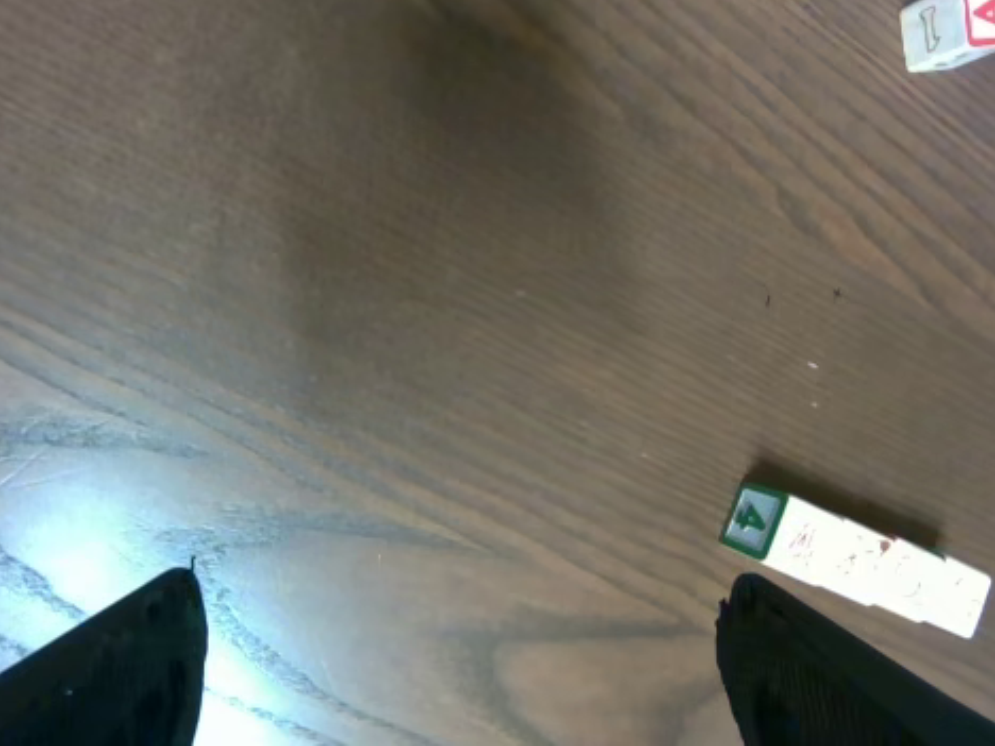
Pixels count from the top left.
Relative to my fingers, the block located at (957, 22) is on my right.
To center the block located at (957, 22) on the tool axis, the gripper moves 215 mm right and 76 mm up.
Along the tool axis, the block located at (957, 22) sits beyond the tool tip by 262 mm.
